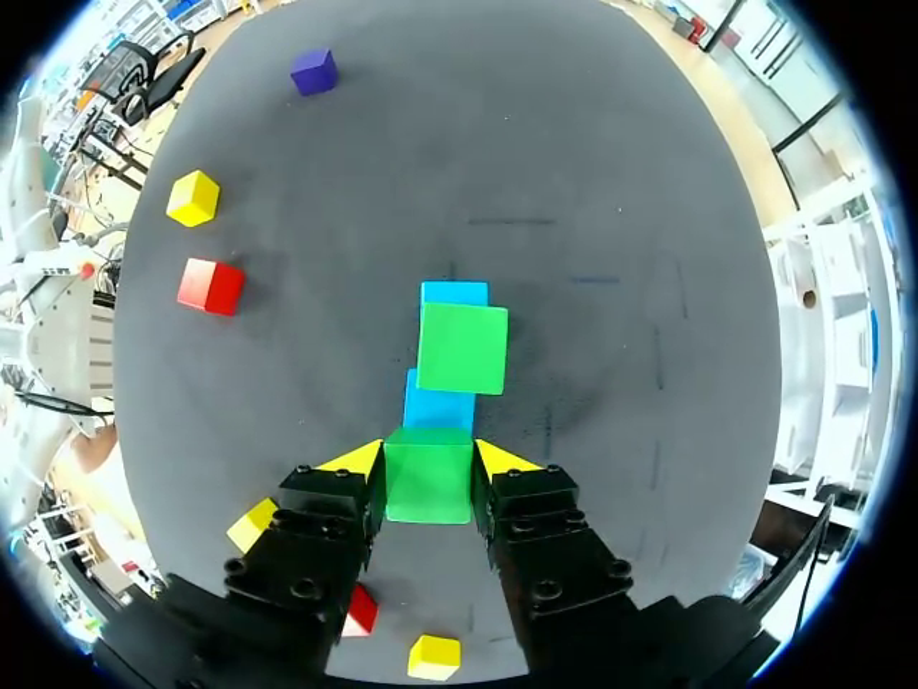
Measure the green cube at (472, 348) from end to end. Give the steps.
Real size ≈ 2.9 cm
Edge pixels: (419, 345), (506, 351)
Size in the image = √((506 − 419)² + (351 − 345)²) = 87 px
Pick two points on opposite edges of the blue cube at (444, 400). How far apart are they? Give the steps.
Real size ≈ 2.9 cm
Edge pixels: (404, 397), (473, 403)
Size in the image = √((473 − 404)² + (403 − 397)²) = 69 px
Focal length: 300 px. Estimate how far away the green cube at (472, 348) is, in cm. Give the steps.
Distance from the camera = focal length × real size ÷ size in the image = 300 × 2.9 ÷ 87 = 10.0 cm
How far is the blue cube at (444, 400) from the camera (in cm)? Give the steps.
Distance from the camera = focal length × real size ÷ size in the image = 300 × 2.9 ÷ 69 = 12.6 cm
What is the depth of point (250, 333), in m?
0.16
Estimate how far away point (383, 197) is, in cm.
16.7
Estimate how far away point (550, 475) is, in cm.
7.1
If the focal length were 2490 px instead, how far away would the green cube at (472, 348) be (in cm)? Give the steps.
Distance from the camera = focal length × real size ÷ size in the image = 2490 × 2.9 ÷ 87 = 83.0 cm
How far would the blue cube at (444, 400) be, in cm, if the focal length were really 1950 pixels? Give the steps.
Distance from the camera = focal length × real size ÷ size in the image = 1950 × 2.9 ÷ 69 = 82.0 cm
